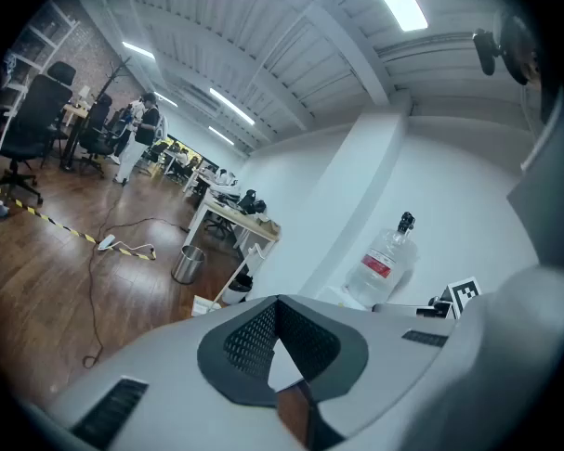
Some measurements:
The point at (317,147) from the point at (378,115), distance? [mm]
1115 millimeters
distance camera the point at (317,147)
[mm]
2101 millimeters
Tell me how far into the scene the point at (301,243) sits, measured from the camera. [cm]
116.6 centimeters
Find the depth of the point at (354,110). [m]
1.645 meters
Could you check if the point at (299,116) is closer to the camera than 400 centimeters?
yes
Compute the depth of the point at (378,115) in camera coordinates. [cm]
109.1 centimeters
